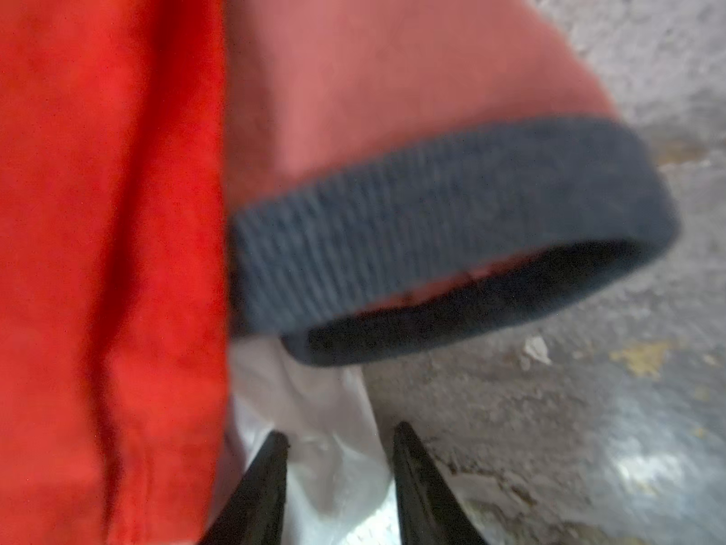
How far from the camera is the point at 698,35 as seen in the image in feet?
0.229

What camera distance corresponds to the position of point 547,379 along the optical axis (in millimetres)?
82

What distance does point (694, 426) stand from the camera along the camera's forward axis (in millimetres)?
71

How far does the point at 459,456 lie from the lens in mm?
91

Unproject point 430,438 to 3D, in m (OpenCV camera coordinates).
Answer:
(0.020, 0.047, 0.094)

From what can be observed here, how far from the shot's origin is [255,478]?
0.070 metres

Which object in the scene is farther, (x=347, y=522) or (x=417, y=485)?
(x=347, y=522)

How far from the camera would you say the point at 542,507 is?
0.273 feet

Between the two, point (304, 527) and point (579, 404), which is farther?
point (304, 527)

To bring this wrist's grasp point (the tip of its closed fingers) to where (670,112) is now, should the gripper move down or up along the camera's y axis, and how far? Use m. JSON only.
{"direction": "up", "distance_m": 0.082}

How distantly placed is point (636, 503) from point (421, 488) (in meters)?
0.051

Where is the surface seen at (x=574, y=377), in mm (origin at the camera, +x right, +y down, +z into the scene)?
(52, 24, 79)

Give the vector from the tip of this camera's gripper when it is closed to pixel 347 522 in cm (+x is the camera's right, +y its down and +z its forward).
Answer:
(0.3, 2.7, 0.5)

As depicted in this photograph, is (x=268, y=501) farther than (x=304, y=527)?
No

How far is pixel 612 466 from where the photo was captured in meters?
0.077

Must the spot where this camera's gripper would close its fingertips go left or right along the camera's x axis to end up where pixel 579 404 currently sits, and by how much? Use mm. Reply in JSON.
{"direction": "right", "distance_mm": 61}

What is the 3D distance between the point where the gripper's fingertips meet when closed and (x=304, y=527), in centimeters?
3.2

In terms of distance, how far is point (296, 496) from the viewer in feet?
0.317

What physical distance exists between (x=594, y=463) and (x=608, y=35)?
0.095 meters

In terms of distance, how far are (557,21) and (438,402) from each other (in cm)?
10.0

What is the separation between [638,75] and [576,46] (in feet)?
0.049

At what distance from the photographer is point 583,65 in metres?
0.071

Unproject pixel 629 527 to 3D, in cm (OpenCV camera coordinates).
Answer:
(6.2, 5.5, 7.6)

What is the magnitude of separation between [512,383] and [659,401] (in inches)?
1.13
